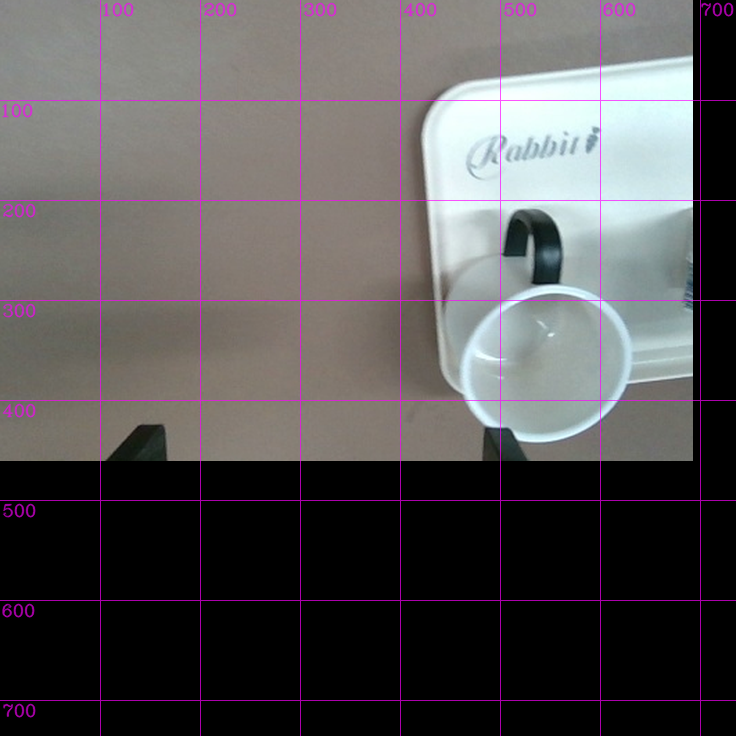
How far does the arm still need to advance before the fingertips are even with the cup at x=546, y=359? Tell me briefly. 8.2 in from the fingertips.
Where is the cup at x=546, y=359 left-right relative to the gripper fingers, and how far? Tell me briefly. Something like 5.6 in to the right.
